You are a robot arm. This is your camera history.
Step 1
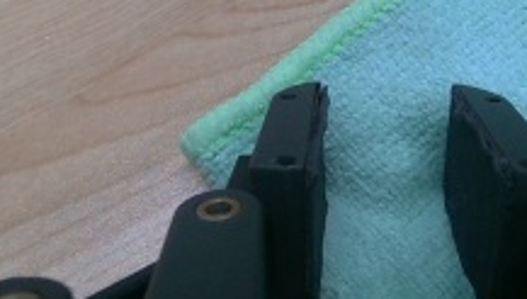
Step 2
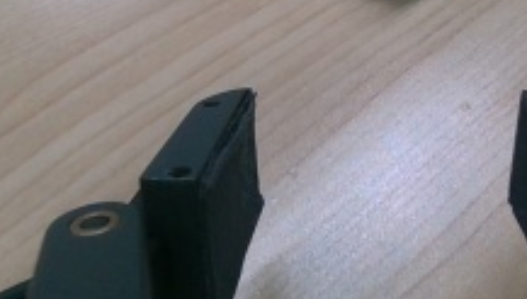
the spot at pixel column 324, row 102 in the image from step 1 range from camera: 96 mm
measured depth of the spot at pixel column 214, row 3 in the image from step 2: 183 mm
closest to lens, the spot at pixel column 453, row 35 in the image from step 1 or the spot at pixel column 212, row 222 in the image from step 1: The spot at pixel column 212, row 222 in the image from step 1
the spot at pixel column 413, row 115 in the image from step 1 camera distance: 102 mm
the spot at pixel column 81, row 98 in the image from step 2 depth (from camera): 164 mm
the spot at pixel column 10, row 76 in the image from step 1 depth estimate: 127 mm
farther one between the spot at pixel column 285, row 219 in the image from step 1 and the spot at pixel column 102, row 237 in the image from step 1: The spot at pixel column 102, row 237 in the image from step 1
